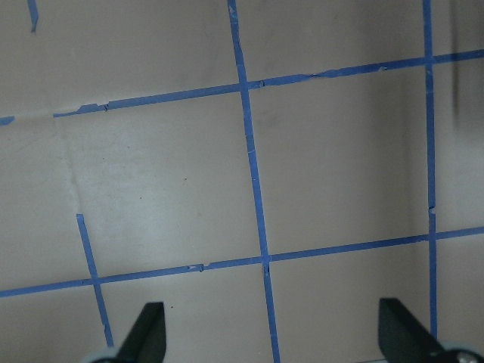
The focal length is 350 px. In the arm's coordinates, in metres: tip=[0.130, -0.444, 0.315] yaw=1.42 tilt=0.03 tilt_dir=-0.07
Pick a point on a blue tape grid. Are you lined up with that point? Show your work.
Blue tape grid: pixel (94, 280)
Where the gripper would land: (252, 189)
Error right in the image ≈ -0.228 m
Error up in the image ≈ -0.129 m
Image right, in the arm's axes = (cos(yaw), sin(yaw)) = (cos(1.42), sin(1.42)) = (0.150, 0.989)
Image up, in the arm's axes = (-sin(yaw), cos(yaw)) = (-0.989, 0.150)
Move = error right × image right + error up × image up = -0.228 × (0.150, 0.989) + (-0.129) × (-0.989, 0.150) = (0.093, -0.245) m
Goal = tip + move = (0.130, -0.444) + (0.093, -0.245) = (0.223, -0.689) m
Distance to move = √(0.093² + (-0.245)²) = 0.262 m
Lined up (within 0.02 m)? 0.262 ≥ 0.02, so no
